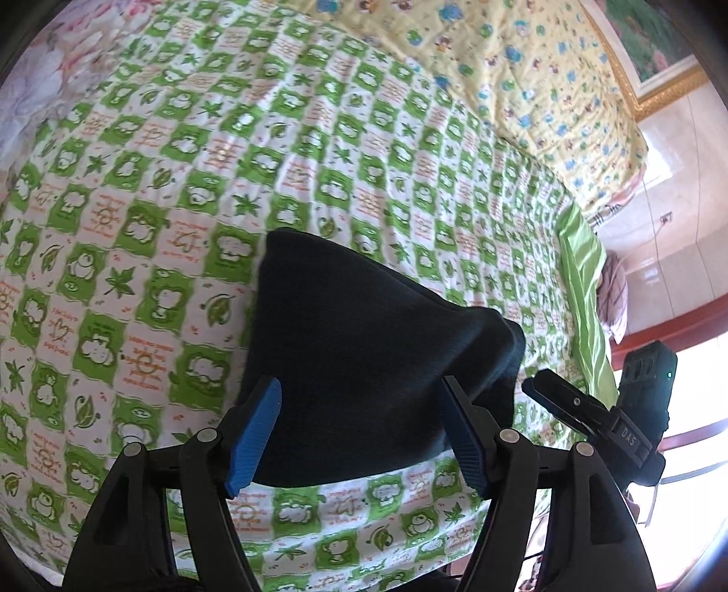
camera to the checked bedsheet at column 182, row 205 distance pls
I need it in centimetres. around 18.4cm
Let me check the distance from the folded dark pants at column 364, row 364 to point column 358, row 405. I need it in centimetres. around 2.4cm
Estimate the distance between the camera and point column 543, row 418. I need it in centimetres. around 33.3cm
Which is nearer to the camera, would you say: point column 269, row 192 or the folded dark pants at column 364, row 364? the folded dark pants at column 364, row 364
